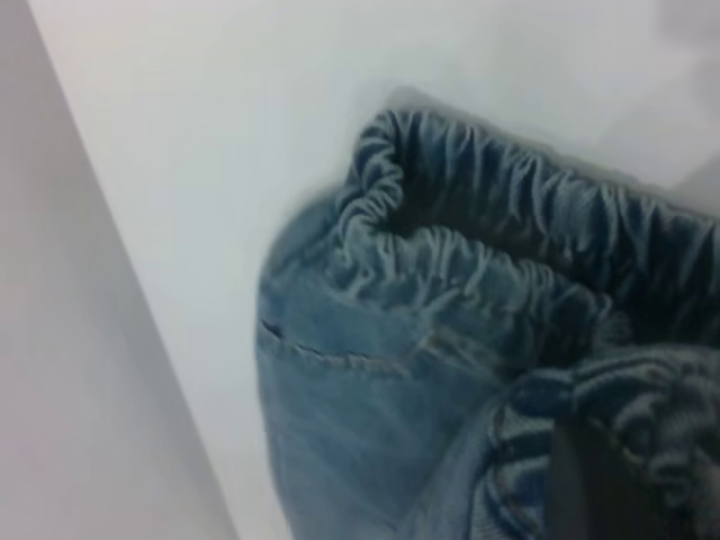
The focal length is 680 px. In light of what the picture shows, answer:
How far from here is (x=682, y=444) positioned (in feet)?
0.375

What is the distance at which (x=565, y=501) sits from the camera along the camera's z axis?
0.110 meters

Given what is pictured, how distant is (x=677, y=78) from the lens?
174 millimetres

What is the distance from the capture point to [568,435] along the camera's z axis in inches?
4.50

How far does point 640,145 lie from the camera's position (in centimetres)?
19.2

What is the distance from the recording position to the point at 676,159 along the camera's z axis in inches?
7.41

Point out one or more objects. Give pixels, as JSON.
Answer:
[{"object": "ruffled waistband", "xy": [484, 270]}]

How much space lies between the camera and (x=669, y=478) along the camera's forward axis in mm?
118

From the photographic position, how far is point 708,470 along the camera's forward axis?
0.107 meters
